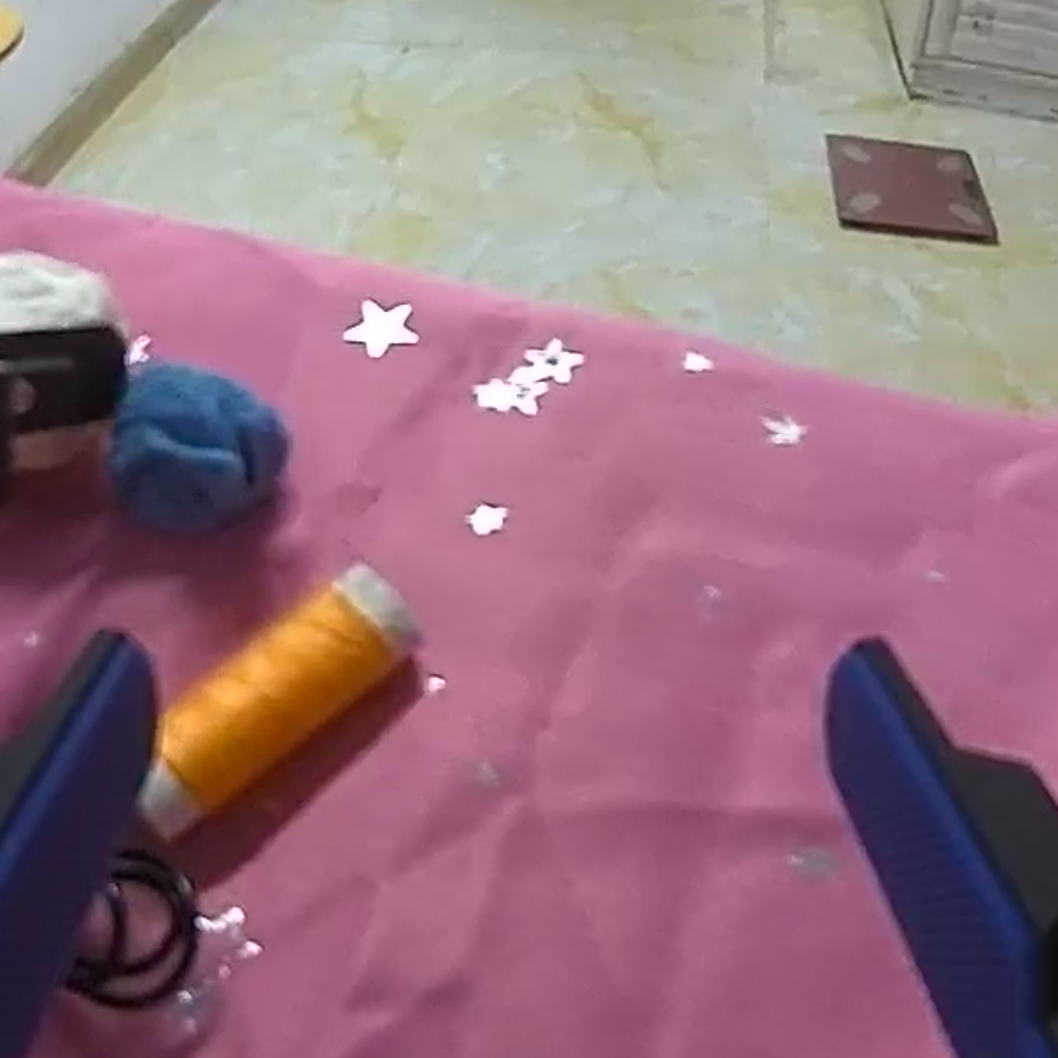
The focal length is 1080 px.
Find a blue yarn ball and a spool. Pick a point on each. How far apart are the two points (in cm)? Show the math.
Blue yarn ball: pixel (193, 444), depth ≈ 19.3 cm
Spool: pixel (310, 664), depth ≈ 17.1 cm
Offset across the image ≈ 4.3 cm
Depth offset = 19.3 − 17.1 = 2.2 cm
Distance = √(offset across the image² + depth offset²) = √(4.3² + 2.2²) = 4.8 cm
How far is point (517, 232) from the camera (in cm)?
157.9
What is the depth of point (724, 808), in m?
0.163
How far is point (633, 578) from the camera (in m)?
0.197
